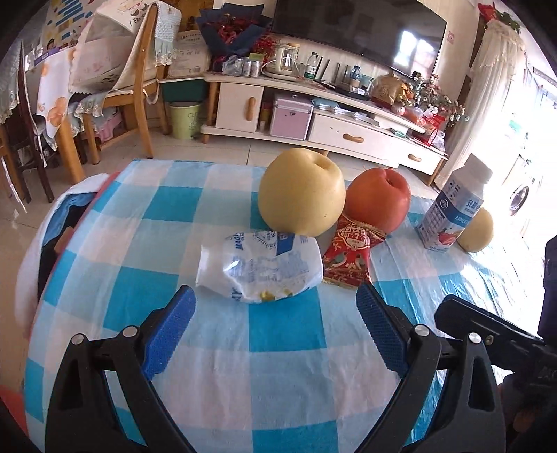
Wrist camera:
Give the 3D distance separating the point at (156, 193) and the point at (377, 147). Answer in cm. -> 138.9 centimeters
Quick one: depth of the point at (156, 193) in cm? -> 21.3 centimeters
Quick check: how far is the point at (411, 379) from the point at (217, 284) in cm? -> 12.5 centimeters
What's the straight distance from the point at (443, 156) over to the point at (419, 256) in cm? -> 164.3 centimeters
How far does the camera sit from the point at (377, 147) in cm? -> 123.1 centimeters
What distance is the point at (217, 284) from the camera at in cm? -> 13.8 centimeters
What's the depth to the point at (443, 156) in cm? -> 123.1 centimeters
